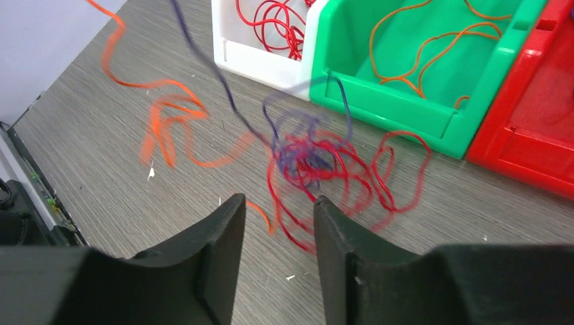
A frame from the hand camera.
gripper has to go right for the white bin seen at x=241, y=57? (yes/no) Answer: no
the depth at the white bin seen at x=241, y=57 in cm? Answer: 27.7 cm
